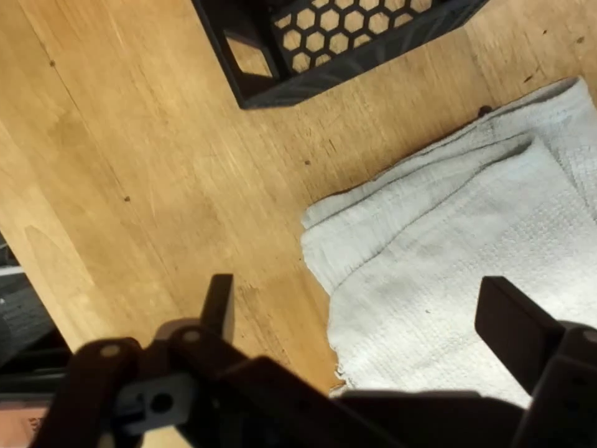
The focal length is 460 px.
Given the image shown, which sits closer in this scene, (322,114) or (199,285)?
(322,114)

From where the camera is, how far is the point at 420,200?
34.8cm

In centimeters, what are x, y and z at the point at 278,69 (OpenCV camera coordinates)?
(-1.6, -12.0, 35.6)

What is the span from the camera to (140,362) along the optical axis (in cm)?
10.9

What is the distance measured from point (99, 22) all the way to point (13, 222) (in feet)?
0.702

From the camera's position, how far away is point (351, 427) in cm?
7.6

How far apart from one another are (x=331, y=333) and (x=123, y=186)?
0.740ft

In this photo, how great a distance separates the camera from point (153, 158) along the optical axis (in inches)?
15.45

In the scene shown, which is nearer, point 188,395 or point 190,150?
point 188,395

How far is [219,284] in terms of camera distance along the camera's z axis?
0.475ft

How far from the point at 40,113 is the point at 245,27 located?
229 mm

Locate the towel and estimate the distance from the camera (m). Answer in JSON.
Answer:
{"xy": [462, 249], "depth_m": 0.349}

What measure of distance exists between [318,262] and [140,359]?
10.60 inches

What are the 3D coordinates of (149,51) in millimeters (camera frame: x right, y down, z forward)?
(-123, -141, 369)

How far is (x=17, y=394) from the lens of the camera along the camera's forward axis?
1014 mm

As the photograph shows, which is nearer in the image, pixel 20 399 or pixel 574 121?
pixel 574 121

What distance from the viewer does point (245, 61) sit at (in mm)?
358

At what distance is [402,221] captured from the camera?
35.2 centimetres
